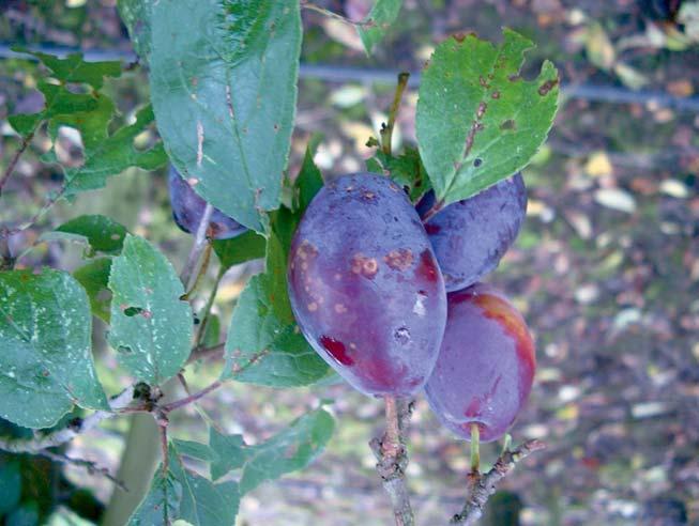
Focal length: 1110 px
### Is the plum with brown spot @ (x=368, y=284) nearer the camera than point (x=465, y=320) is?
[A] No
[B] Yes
B

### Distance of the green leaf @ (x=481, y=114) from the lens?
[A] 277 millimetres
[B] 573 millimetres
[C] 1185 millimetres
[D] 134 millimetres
A

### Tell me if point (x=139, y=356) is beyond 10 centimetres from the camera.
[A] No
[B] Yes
B

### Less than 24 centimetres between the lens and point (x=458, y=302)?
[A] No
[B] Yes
A

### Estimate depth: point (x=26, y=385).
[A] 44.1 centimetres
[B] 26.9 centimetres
B

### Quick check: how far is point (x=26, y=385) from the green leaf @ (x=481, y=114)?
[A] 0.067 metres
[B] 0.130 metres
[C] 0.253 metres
B

